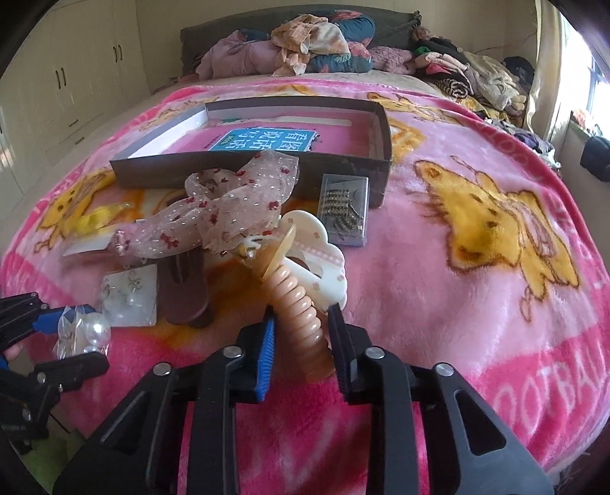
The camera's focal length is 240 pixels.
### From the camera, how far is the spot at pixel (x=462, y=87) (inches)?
About 36.7 in from the camera.

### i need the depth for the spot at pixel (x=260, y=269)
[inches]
Looks like 4.2 in.

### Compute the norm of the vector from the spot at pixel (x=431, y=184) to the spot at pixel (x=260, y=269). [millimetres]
The distance is about 179 mm.

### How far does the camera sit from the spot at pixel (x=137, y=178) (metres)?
I'd estimate 0.198 m.

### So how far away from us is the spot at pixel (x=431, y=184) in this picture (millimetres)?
I'd estimate 191 mm.

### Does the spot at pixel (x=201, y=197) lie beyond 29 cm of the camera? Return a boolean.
false

